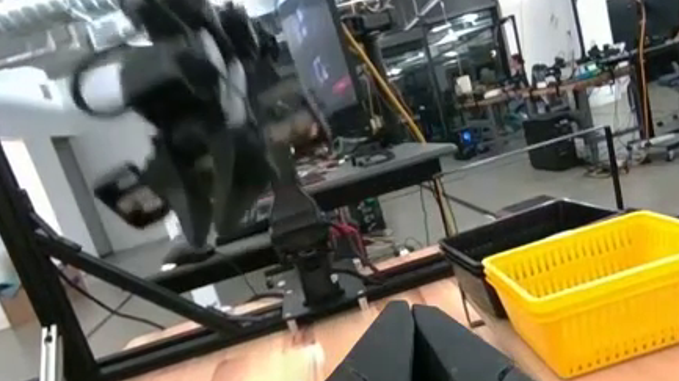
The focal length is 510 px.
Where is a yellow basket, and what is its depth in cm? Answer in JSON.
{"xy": [618, 301], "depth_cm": 38.2}
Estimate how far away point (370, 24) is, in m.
1.48
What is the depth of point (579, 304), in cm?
37.6
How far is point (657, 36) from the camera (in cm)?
378.3
